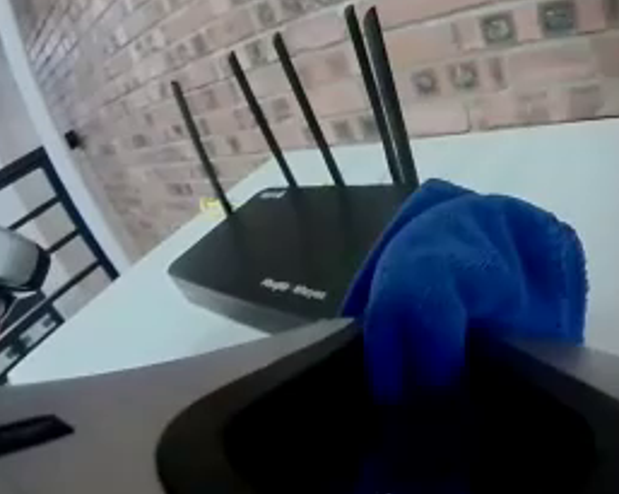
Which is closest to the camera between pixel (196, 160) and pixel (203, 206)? Pixel (203, 206)
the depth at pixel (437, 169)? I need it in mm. Approximately 459 mm
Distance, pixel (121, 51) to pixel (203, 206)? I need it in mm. Approximately 681 mm
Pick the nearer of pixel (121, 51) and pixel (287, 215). Pixel (287, 215)
